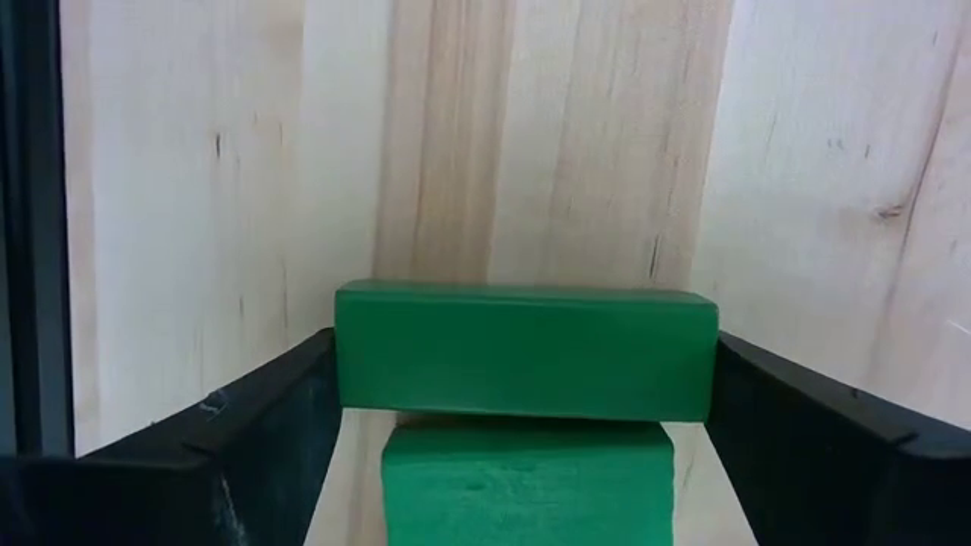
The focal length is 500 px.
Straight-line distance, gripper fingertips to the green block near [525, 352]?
2.7 centimeters.
